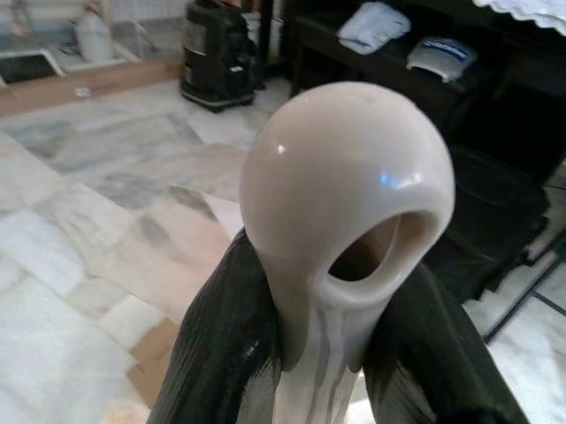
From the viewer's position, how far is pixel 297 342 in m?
0.067

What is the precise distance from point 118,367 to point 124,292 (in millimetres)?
188

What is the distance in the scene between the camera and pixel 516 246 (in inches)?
36.51

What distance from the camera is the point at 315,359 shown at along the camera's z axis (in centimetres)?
7.0

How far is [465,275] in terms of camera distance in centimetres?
93.7

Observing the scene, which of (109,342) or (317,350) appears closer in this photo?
(317,350)

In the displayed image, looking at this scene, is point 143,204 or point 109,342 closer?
point 109,342

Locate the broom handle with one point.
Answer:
(340, 222)

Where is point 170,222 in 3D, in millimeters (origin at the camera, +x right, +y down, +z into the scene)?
(-361, 34, 1115)

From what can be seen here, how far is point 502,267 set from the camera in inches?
35.14

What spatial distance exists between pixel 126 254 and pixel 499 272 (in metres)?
0.995

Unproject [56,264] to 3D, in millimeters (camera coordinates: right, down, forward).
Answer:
(-613, 142, 953)

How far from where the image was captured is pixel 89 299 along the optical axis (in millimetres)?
901

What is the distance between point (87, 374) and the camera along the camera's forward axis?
2.601 feet

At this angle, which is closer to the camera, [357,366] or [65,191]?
[357,366]

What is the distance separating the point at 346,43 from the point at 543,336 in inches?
43.07

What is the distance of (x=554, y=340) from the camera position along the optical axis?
1.013 meters

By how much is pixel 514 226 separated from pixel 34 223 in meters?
1.353
